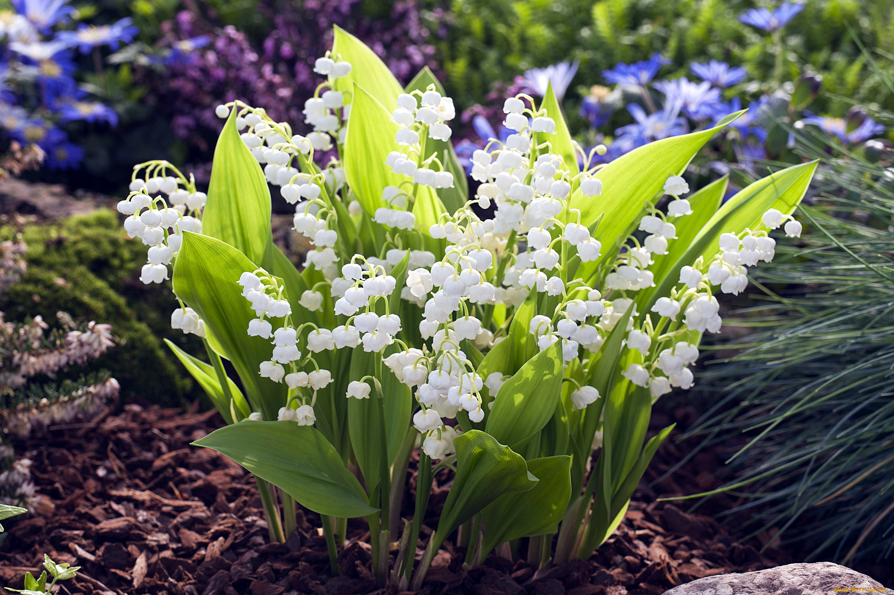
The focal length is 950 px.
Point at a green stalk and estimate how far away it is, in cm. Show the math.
Pixel: (419, 507)
Edges: (408, 578), (427, 455)
Span in the image = sqrt((427 - 408)^2 + (578 - 455)^2) = 124 px
Actual span ≈ 4.6 cm
Depth = focal length * actual span / span in the image = 950 * 4.6 / 124 = 35.2 cm
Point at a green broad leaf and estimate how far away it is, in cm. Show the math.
Pixel: (227, 312)
Edges: (188, 231), (275, 418)
Span in the image = sqrt((275 - 188)^2 + (418 - 231)^2) = 206 px
Actual span ≈ 7.2 cm
Depth = focal length * actual span / span in the image = 950 * 7.2 / 206 = 33.2 cm
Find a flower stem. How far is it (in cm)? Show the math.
Pixel: (330, 544)
Edges: (325, 514), (336, 575)
Span in the image = sqrt((336 - 325)^2 + (575 - 514)^2) = 62 px
Actual span ≈ 2.4 cm
Depth = focal length * actual span / span in the image = 950 * 2.4 / 62 = 36.8 cm
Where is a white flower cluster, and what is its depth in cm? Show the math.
Pixel: (698, 302)
Edges: (637, 385), (770, 209)
Span in the image = sqrt((770 - 637)^2 + (385 - 209)^2) = 221 px
Actual span ≈ 7.4 cm
Depth = focal length * actual span / span in the image = 950 * 7.4 / 221 = 31.8 cm
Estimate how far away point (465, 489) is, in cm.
33.2
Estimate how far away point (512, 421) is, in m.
0.323
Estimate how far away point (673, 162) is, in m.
0.348
